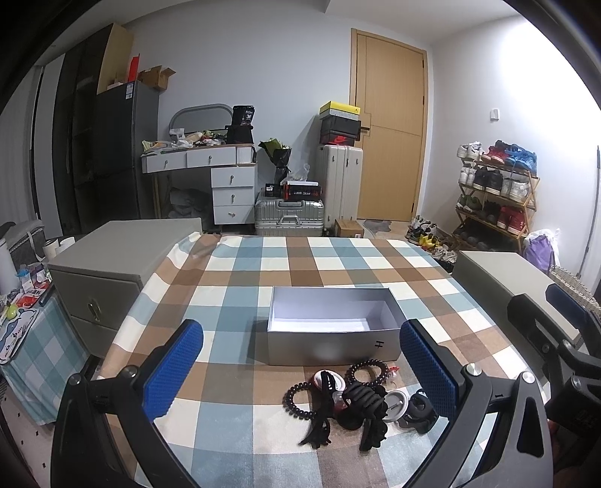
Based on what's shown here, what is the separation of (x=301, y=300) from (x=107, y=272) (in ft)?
1.34

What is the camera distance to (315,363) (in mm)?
280

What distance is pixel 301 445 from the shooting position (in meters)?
0.18

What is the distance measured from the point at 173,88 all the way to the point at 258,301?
2.37 metres

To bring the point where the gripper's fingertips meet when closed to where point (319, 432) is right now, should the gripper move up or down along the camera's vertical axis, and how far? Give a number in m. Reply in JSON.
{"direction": "down", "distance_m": 0.146}

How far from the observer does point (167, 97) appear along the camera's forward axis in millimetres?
1576

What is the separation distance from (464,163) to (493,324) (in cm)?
164.4

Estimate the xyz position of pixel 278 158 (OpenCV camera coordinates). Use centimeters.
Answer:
(-19.6, -83.7, 184.5)

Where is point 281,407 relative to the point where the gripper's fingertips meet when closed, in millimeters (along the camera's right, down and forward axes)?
(-23, 138, 93)

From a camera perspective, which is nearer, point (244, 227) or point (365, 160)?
point (244, 227)

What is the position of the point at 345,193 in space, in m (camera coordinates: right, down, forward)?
(0.350, -0.497, 1.751)

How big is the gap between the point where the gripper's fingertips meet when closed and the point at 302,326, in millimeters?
231

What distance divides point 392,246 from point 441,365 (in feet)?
2.13

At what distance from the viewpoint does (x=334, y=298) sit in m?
0.35

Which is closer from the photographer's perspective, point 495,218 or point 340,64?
point 495,218

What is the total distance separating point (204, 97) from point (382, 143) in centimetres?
183.2

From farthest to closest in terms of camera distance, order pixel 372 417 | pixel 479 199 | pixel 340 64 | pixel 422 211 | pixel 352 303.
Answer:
pixel 422 211 > pixel 340 64 > pixel 479 199 > pixel 352 303 > pixel 372 417

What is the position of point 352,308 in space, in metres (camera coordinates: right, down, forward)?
(0.082, 0.083, 0.361)

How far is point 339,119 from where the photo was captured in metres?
1.59

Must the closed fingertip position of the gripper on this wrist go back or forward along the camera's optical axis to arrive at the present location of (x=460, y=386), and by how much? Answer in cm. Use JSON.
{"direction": "back", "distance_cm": 7.6}

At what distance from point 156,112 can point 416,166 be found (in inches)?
109.43

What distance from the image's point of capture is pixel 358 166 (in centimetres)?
166.2

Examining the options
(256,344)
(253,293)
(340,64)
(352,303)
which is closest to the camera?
(256,344)

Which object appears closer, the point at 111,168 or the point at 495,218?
the point at 495,218

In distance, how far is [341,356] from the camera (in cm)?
27.5

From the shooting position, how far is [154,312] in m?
0.34

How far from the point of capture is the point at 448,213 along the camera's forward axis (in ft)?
6.38
